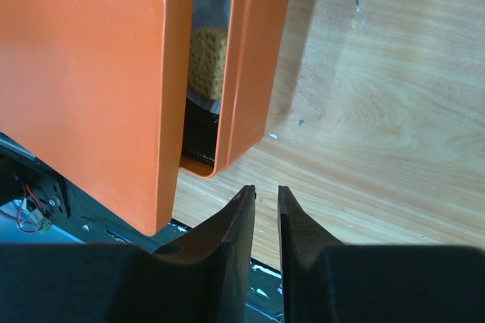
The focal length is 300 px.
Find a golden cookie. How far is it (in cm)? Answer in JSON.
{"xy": [209, 37], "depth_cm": 19.6}
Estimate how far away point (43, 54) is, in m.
0.186
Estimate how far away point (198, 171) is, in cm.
19.2
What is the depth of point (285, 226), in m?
0.093
